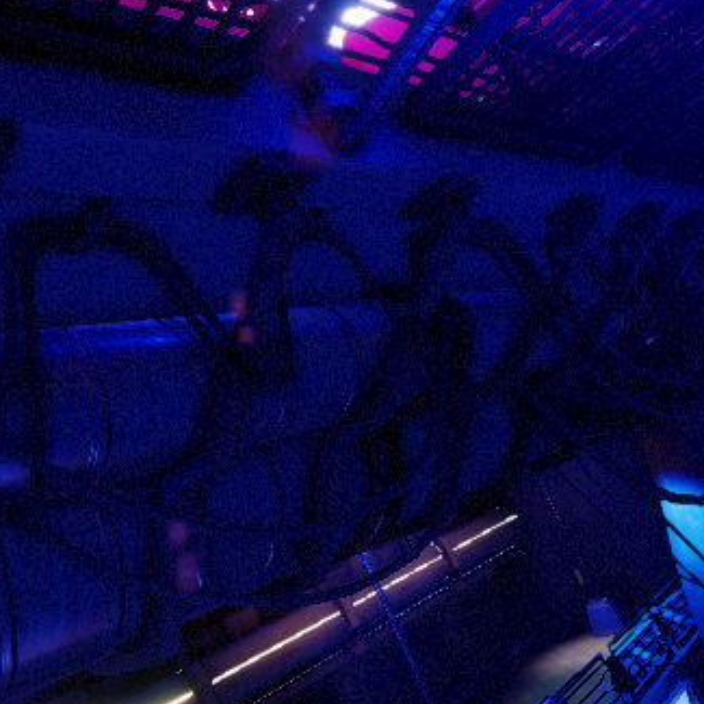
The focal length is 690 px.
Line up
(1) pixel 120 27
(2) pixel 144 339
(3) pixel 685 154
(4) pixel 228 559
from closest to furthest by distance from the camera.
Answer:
(1) pixel 120 27
(2) pixel 144 339
(4) pixel 228 559
(3) pixel 685 154

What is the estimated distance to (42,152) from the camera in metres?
2.34

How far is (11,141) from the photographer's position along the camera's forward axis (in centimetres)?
213

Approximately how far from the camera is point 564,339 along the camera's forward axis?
19.8ft

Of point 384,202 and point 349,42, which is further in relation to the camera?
point 349,42

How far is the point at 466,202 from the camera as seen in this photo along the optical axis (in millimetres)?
4825

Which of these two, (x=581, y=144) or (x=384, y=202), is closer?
(x=384, y=202)

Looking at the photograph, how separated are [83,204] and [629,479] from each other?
22.8 feet

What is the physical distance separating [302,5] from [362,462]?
12.4 ft

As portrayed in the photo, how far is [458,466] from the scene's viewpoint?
6.77 m

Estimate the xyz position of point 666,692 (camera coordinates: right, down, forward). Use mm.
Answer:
(6850, 7697, 16506)

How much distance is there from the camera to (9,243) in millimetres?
2626

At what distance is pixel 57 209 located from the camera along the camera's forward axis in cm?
278

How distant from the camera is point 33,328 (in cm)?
256

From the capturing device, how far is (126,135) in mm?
2494

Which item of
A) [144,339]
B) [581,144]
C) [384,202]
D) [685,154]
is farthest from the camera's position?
[685,154]

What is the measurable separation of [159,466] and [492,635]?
74.2 ft

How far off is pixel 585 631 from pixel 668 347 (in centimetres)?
1590

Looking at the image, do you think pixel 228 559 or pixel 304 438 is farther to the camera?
pixel 304 438

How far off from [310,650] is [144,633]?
1349cm

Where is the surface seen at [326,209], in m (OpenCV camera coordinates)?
(-0.18, -0.79, 4.06)

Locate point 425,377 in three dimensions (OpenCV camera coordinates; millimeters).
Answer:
(506, 219, 5420)

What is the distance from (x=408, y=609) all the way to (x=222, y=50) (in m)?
19.5
